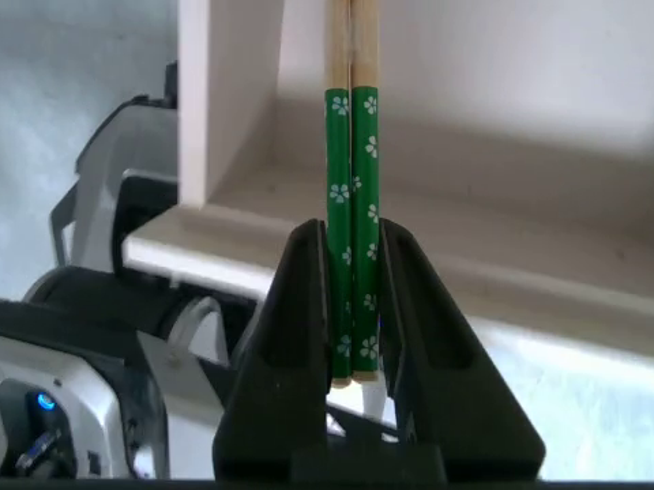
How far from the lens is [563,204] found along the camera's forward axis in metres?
0.403

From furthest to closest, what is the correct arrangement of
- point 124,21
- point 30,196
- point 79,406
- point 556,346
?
point 30,196
point 124,21
point 79,406
point 556,346

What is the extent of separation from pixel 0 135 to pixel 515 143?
3.612 feet

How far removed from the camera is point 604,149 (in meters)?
0.379

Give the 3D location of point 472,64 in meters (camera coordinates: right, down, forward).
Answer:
(0.122, -0.153, 0.376)

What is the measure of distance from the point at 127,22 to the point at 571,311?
835 millimetres

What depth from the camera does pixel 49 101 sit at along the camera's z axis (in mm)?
908

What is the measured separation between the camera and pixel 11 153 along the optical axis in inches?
39.87

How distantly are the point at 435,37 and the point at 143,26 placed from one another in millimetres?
615

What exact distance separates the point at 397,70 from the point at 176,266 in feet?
0.821

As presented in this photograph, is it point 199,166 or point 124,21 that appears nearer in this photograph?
point 199,166

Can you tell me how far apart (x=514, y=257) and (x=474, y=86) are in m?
0.157

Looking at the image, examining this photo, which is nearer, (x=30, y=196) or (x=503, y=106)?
(x=503, y=106)

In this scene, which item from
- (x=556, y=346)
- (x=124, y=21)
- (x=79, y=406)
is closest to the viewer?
(x=556, y=346)

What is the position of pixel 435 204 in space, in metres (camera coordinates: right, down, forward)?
(0.097, -0.036, 0.402)

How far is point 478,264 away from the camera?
30.6cm

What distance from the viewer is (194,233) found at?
302mm

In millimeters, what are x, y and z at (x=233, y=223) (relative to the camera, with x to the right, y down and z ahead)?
(-67, -15, 316)

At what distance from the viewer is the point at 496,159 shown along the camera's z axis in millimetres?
399

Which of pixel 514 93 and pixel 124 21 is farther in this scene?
pixel 124 21

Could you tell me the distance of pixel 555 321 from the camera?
0.265m

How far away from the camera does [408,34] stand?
375 millimetres

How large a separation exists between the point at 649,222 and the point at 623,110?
0.309 feet
